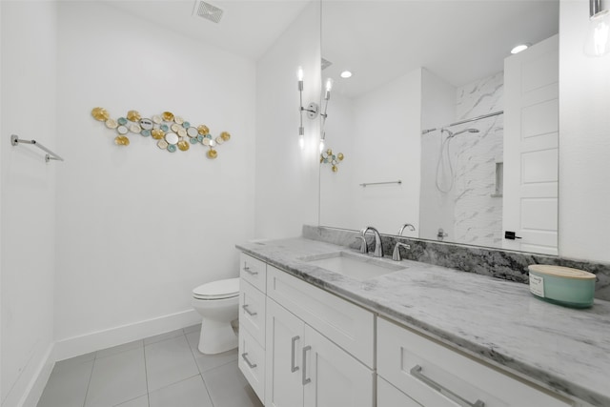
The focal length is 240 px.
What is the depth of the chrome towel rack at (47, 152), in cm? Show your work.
Edge pixels: (10, 136), (63, 161)
Physical span ≈ 26.8 cm
Span in the image = √((63 - 10)² + (161 - 136)²) = 59 px
Depth = focal length · physical span / span in the image = 240 · 26.8 / 59 = 109.0 cm
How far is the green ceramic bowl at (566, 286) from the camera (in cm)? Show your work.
Edge pixels: (528, 281), (595, 290)
Physical span ≈ 17.4 cm
Span in the image = √((595 - 528)² + (290 - 281)²) = 68 px
Depth = focal length · physical span / span in the image = 240 · 17.4 / 68 = 61.4 cm
